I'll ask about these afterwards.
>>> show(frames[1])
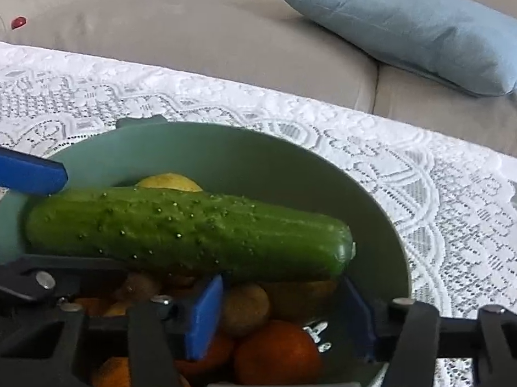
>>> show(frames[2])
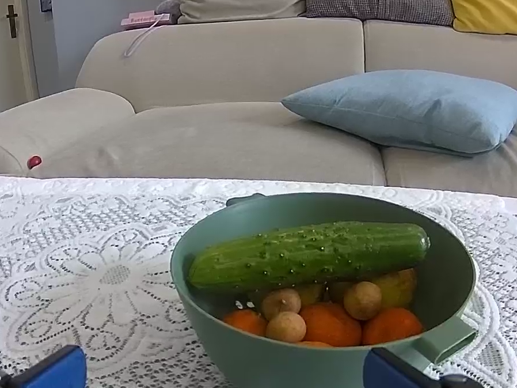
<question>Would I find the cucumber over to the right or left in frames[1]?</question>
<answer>Left.</answer>
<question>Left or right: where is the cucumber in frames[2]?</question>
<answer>Right.</answer>
